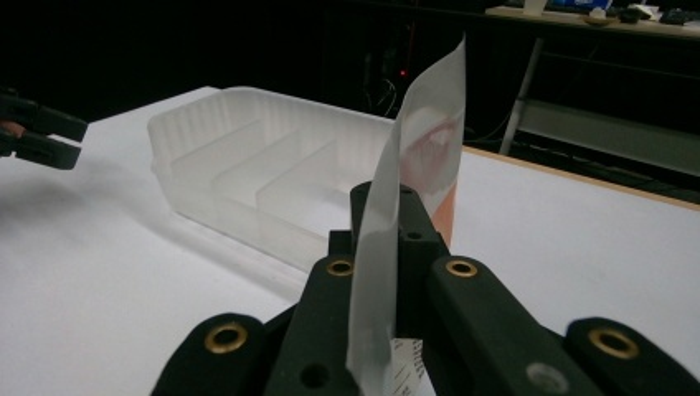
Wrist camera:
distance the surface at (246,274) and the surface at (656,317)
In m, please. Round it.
0.33 m
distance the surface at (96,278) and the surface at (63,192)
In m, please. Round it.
0.16 m
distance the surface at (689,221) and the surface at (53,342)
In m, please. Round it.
0.58 m
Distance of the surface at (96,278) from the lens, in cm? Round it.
29 cm
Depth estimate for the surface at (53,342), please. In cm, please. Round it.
24 cm
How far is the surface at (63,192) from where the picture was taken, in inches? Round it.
15 in
